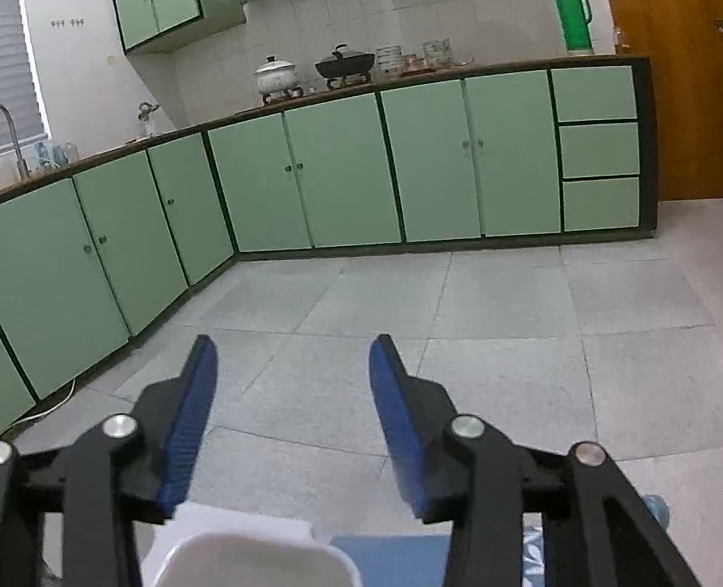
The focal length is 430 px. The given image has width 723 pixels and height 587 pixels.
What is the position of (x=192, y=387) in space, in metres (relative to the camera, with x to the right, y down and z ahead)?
(-0.042, 0.025, 0.100)

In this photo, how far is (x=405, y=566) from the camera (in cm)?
23.0

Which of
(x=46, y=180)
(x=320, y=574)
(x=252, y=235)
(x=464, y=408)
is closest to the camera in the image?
(x=320, y=574)

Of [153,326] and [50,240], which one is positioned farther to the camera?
[153,326]

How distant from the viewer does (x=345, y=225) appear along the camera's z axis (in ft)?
6.584

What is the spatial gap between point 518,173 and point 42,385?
200.9 cm

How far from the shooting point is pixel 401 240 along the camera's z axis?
1.954 metres

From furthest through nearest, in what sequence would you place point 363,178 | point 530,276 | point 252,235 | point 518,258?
point 252,235
point 363,178
point 518,258
point 530,276

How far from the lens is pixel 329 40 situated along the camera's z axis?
6.747 feet

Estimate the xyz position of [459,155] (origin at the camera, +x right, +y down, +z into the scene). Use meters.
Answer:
(0.423, -0.558, 1.682)

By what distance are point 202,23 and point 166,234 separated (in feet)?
4.010

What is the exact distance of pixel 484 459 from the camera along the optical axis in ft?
0.252

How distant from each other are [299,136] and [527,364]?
1.381 meters

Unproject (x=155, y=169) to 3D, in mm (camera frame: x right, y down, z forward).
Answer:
(-902, -541, 1663)

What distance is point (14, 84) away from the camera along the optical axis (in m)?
1.341

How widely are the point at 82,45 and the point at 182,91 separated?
844mm

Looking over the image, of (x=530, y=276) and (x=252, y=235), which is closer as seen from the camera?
(x=530, y=276)

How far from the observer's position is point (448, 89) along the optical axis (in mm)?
1551

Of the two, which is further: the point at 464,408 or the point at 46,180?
the point at 46,180

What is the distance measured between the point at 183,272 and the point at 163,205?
12.97 inches

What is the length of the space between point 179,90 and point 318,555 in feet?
9.765

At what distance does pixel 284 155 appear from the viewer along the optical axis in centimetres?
190.9

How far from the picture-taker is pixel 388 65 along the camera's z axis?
168.3cm
